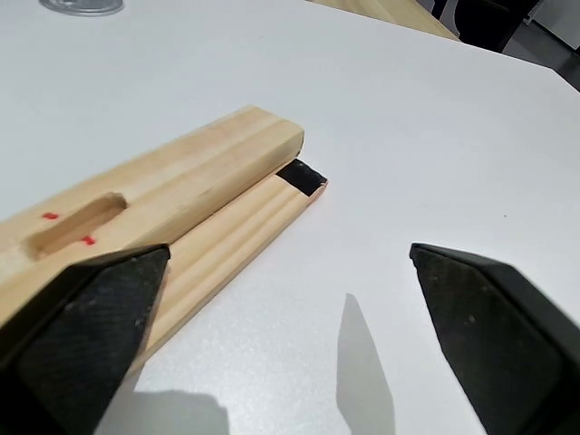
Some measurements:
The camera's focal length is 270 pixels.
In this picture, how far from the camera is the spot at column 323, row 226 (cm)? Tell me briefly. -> The camera sees the spot at column 323, row 226 at a depth of 15.1 cm.
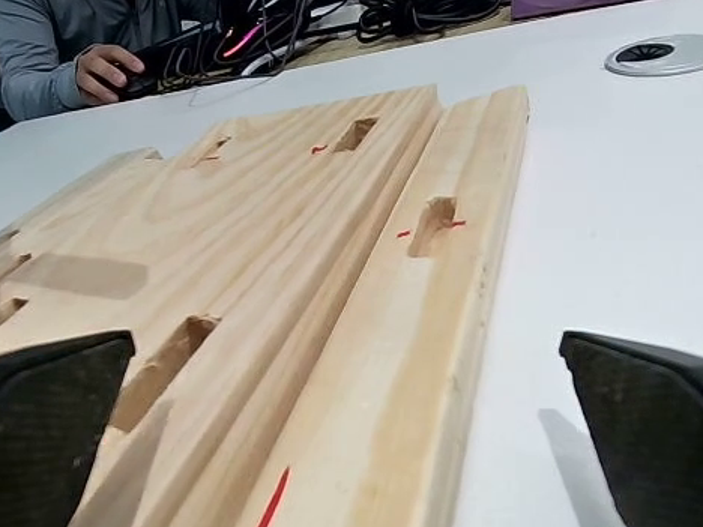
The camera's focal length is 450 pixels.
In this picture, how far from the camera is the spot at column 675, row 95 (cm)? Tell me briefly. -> The camera sees the spot at column 675, row 95 at a depth of 22.0 cm.
